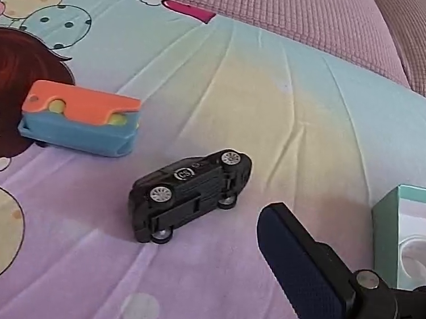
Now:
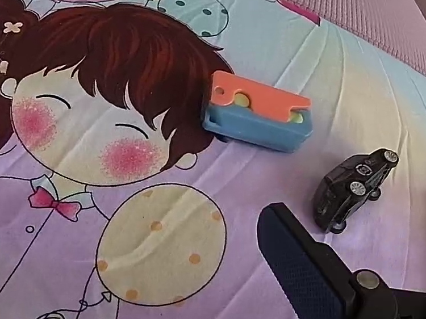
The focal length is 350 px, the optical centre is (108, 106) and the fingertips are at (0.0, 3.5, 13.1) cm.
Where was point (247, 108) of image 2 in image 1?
[60, 114]
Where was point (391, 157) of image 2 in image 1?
[230, 159]
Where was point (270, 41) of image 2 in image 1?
[132, 45]
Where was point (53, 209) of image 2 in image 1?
out of view
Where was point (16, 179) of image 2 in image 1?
out of view
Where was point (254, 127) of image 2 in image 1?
[65, 131]
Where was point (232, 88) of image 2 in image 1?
[48, 96]
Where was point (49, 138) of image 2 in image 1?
out of view
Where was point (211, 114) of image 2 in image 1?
[24, 121]
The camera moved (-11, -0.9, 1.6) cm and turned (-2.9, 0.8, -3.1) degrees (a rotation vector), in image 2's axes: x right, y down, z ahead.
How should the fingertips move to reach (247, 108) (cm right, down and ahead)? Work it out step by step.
Same point in image 1: (60, 114)
Lens distortion: small
Corrected for the turn = (60, 114) rotated by (2.9, -0.8, 3.1) degrees = (55, 94)
Disparity in x = 55 - 247 = -192 px
Pixels from centre = 55 - 108 = -53 px
Depth = (focal length · move right - pixels from centre · move ahead) / disparity = (350 · (-11) - (-53) · 1.6) / (-192) = (-3850 - (-84.8)) / (-192) = -3765.2 / (-192) = 19.6 cm
Right of the camera ≈ 8.3 cm
Down from the camera ≈ 0.1 cm
Offset = (right, down, depth) - fingertips = (8.3, 0.1, 19.6) - (0.0, 3.5, 13.1) = (8.3, -3.4, 6.5) cm
If I closed now, would that point be between the fingertips? no
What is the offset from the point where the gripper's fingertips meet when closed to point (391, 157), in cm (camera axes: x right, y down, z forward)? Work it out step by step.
Same point in image 1: (230, 159)
Lens distortion: too large to triangulate
Depth by eye ≈ 15.7 cm
Right of the camera ≈ 16.9 cm
Down from the camera ≈ 3.1 cm
Offset = (right, down, depth) - fingertips = (16.9, 3.1, 15.7) - (0.0, 3.5, 13.1) = (16.9, -0.4, 2.6) cm
If I closed now, would that point be between the fingertips? no
